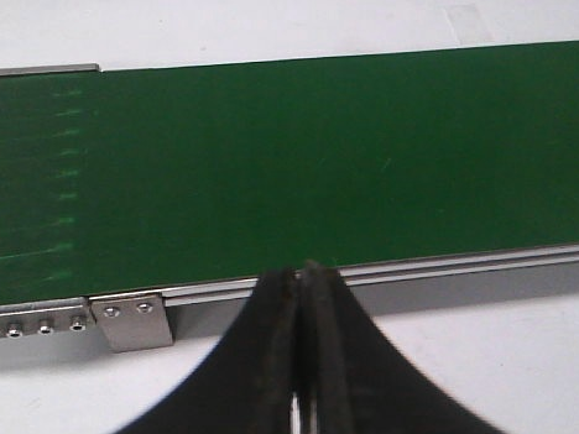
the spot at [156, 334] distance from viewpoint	0.34 metres
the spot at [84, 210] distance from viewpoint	0.32 metres
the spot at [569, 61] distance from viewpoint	0.40 metres
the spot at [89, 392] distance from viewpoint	0.34 metres
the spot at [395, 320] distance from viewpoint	0.37 metres
